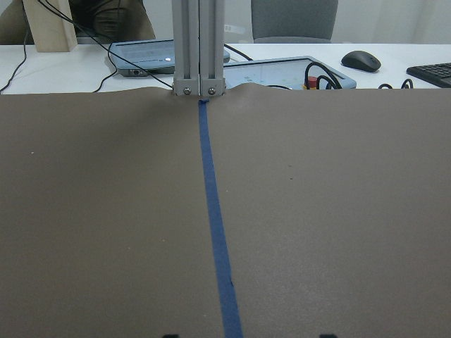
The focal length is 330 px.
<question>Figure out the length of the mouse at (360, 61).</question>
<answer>9.2 cm</answer>
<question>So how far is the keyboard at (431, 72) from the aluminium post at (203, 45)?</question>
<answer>65.7 cm</answer>
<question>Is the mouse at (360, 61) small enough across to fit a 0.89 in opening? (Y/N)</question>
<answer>N</answer>
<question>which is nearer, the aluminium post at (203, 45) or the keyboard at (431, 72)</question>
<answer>The aluminium post</answer>
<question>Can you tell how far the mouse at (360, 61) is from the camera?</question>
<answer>82.6 cm</answer>
